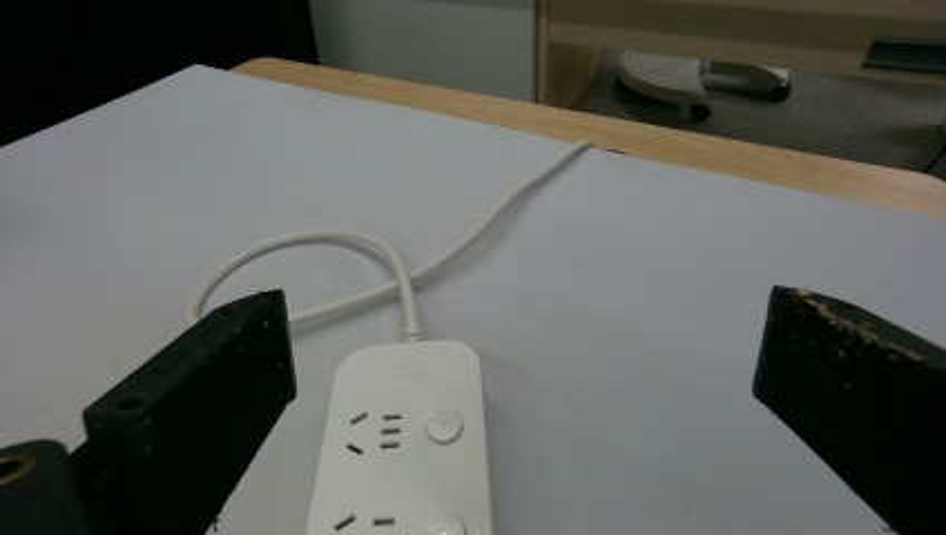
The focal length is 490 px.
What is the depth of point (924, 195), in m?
0.353
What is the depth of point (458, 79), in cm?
146.2
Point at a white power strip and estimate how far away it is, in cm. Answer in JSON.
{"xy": [402, 480], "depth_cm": 18.4}
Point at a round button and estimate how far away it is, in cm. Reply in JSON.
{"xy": [445, 424], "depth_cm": 19.6}
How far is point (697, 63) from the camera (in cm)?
161.9
